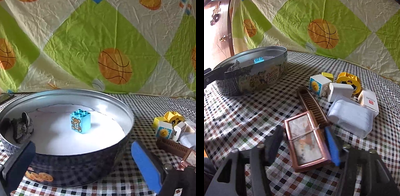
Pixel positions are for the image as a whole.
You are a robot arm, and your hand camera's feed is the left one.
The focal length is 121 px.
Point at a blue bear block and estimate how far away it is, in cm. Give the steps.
Pixel: (80, 122)
Edge pixels: (80, 109), (80, 133)
Size in pixels = 133 - 109 = 24 px
Actual size ≈ 5.3 cm
Distance from the camera = focal length · actual size / size in pixels = 121 · 5.3 / 24 = 26.7 cm
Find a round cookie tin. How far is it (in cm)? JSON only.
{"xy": [66, 170], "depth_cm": 12.0}
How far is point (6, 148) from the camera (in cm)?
13.4
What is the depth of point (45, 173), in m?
0.122
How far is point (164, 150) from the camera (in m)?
0.199
